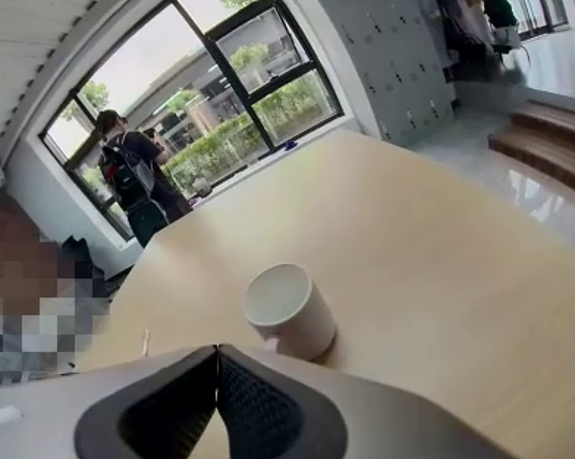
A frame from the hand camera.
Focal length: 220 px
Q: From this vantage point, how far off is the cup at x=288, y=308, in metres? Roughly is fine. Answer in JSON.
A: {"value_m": 0.20}
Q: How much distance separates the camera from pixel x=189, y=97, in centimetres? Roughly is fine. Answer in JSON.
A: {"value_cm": 211}
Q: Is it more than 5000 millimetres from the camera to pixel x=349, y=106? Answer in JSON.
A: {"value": false}
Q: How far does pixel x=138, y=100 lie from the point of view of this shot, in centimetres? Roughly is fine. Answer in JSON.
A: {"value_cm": 198}
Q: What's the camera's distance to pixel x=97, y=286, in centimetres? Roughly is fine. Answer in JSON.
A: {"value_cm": 201}
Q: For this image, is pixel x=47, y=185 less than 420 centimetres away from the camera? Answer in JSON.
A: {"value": true}
